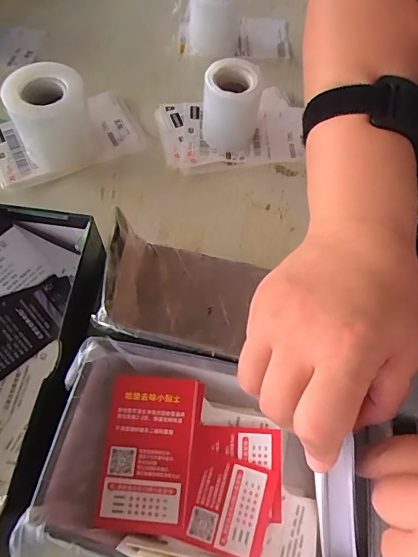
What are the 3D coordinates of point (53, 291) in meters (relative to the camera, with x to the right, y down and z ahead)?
(-0.117, 0.010, 0.317)

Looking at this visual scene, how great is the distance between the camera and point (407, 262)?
8.73 inches

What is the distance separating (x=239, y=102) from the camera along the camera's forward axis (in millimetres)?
366

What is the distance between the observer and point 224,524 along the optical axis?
10.12 inches

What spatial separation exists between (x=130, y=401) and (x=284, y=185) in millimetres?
251

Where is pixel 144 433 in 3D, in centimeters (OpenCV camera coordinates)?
(-4.1, 9.9, 26.9)

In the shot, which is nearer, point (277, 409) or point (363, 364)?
point (363, 364)

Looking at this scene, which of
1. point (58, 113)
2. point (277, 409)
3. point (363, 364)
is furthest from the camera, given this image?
point (58, 113)

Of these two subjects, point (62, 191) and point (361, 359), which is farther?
point (62, 191)

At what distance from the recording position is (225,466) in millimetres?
268

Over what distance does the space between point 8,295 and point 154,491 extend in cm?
16.6

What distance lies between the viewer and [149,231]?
37.4 centimetres

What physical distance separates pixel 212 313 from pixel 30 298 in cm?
13.7

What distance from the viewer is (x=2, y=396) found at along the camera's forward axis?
28.5cm

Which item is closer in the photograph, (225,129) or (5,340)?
(5,340)

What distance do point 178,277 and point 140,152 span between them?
142mm

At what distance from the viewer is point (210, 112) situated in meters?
0.40

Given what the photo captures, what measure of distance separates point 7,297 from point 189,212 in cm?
16.9

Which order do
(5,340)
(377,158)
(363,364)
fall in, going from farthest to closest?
(5,340), (377,158), (363,364)

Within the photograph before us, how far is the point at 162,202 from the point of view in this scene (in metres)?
0.39

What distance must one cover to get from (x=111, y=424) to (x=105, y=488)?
0.119ft

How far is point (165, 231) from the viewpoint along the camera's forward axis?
0.38m

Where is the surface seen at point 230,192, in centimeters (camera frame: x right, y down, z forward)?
(2.0, -8.3, 40.1)
